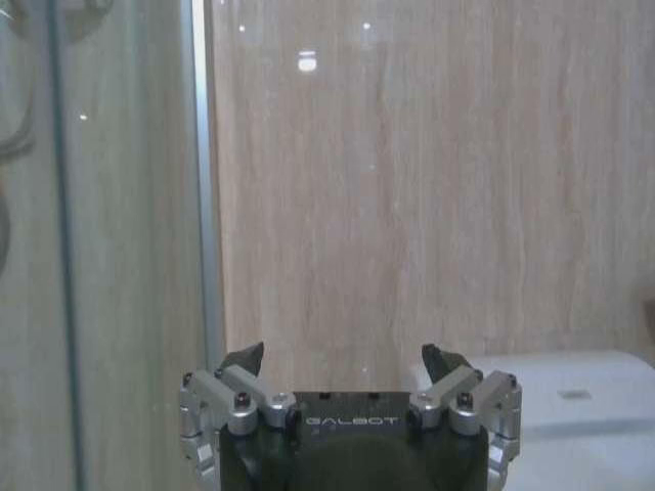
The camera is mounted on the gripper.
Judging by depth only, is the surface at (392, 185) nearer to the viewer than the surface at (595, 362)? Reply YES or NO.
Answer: NO
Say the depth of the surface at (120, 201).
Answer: 68.9 centimetres
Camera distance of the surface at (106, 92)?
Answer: 68.5 centimetres
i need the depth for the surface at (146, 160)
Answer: 68.5 centimetres
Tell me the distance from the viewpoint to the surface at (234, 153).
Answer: 73.8 centimetres
